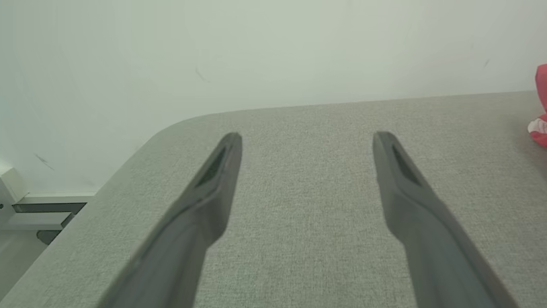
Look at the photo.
Depth comparison between the spot at pixel column 398, row 111 and the spot at pixel column 382, row 89: which is farther?
the spot at pixel column 382, row 89
The spot at pixel column 111, row 110 is further than the spot at pixel column 359, row 208 by how much?
476 mm
What is the distance between the camera and the spot at pixel column 215, row 0?
620 mm
is the spot at pixel column 84, row 155 more distant from the lens than the spot at pixel column 543, row 35
True or false?
true
